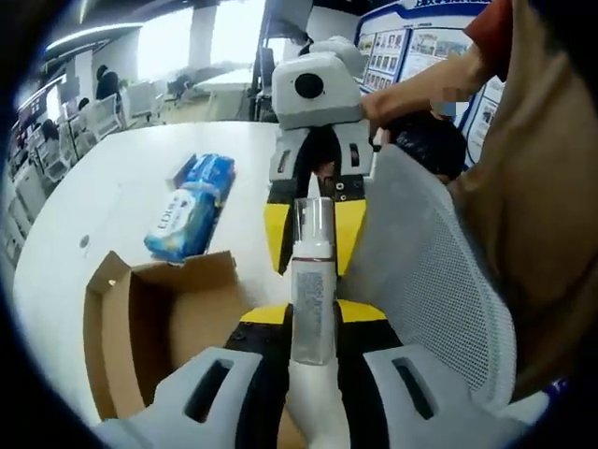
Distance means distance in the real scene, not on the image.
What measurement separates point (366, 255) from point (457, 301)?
6.66 inches

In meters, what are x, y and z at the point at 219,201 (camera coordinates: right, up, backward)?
(-0.188, 0.032, -0.393)

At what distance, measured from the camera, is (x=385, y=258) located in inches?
10.79

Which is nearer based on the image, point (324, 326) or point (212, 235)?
point (324, 326)

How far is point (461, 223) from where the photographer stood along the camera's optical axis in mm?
194

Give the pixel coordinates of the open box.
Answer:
(140,318)

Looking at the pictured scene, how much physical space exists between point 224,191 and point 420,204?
0.40 metres

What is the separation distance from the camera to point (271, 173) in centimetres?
15.9

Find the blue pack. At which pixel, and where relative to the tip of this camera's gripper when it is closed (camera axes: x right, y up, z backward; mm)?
[192, 210], offset (-195, 60, -173)

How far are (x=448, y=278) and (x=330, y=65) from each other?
250mm

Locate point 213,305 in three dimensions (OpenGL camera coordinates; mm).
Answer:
(-144, -135, -257)

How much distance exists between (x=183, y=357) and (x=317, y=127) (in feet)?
1.10

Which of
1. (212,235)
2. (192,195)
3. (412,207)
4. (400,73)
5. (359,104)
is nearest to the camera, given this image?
(359,104)

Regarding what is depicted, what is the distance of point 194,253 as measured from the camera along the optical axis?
0.947ft

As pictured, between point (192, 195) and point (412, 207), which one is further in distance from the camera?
point (192, 195)

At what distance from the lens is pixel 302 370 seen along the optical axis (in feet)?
0.71

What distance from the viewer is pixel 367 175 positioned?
0.14m

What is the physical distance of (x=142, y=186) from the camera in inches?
15.73

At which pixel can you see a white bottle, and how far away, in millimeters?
(311,299), 122 millimeters

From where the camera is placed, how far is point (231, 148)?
0.59 m

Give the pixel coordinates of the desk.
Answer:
[112,196]
